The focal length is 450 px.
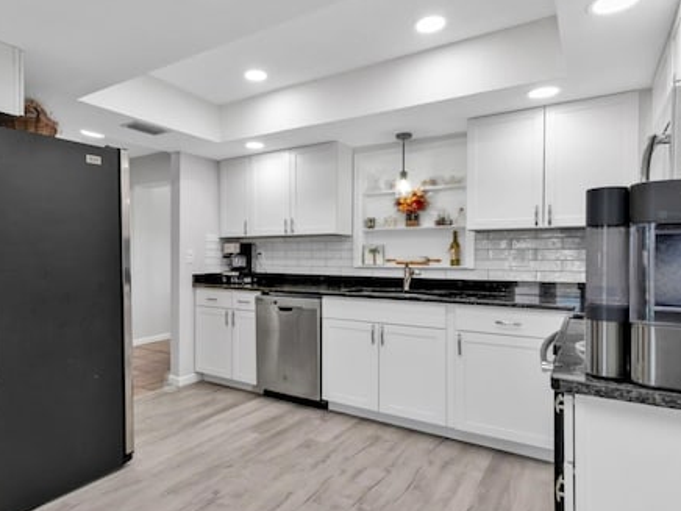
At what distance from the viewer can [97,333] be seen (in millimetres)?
2274

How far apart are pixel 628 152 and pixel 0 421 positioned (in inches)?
145

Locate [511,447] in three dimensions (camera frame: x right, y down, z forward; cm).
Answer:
(105, 120, 291)

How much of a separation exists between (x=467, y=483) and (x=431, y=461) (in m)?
0.28

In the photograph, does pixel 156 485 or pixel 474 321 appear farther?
pixel 474 321

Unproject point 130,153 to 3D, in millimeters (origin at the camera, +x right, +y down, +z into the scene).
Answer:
(-2398, -1150, 4858)

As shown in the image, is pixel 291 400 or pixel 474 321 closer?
pixel 474 321

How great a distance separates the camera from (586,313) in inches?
42.9

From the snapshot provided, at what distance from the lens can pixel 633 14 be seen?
6.63ft

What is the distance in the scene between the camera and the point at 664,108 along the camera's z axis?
2.07 meters

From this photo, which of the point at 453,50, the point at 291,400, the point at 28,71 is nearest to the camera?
the point at 28,71

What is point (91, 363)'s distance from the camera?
2.24m

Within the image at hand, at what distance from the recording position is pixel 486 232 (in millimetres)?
3559

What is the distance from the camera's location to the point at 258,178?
4.29m

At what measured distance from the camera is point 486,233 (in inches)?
140

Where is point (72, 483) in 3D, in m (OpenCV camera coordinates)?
(-1.39, 1.18, 2.15)

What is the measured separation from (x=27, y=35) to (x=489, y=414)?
3.29 m

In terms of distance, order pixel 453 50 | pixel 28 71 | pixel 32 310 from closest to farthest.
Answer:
pixel 32 310 < pixel 28 71 < pixel 453 50

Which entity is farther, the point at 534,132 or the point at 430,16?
the point at 534,132

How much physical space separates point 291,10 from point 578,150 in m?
2.09

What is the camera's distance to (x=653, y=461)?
99 centimetres

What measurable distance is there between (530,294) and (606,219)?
2.45m

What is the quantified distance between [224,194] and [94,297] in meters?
2.42
